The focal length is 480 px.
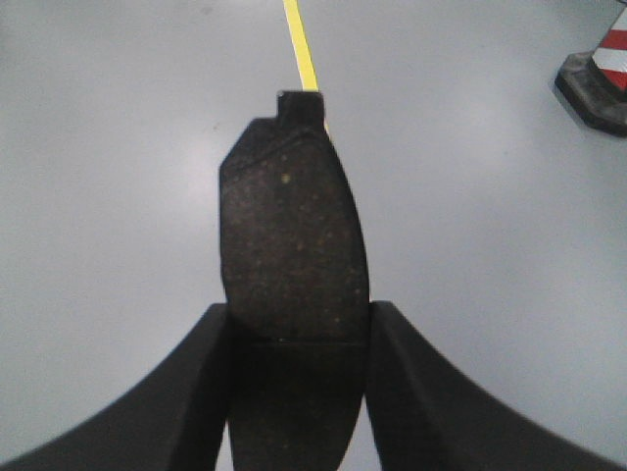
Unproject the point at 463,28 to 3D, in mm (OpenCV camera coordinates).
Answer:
(620, -708, 1839)

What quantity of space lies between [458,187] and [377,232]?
280 mm

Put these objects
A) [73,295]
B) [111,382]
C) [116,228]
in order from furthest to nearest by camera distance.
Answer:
1. [116,228]
2. [73,295]
3. [111,382]

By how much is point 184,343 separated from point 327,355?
0.110 feet

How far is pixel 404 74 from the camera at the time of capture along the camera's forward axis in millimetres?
1707

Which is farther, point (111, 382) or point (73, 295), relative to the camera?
point (73, 295)

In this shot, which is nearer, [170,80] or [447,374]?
[447,374]

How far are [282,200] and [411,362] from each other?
0.05 metres

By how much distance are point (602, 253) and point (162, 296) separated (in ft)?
3.68

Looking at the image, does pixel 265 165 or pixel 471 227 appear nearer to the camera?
pixel 265 165

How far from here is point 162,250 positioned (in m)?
1.33

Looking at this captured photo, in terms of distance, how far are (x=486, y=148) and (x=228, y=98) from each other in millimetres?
865

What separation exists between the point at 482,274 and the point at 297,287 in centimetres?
120.6

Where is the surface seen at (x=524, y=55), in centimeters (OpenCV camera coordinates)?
(79.4, -56.8, 171.9)

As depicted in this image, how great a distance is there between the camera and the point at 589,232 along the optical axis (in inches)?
50.03

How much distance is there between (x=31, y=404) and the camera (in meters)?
1.11

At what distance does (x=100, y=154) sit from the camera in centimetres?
157.6

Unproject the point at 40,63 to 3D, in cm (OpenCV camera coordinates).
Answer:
(-102.0, -60.3, 192.2)

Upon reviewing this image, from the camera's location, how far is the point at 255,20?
1960 millimetres

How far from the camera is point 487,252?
1257mm

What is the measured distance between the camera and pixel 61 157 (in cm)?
158.3

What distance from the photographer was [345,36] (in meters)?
1.86

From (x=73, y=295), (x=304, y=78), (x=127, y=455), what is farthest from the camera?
(x=304, y=78)
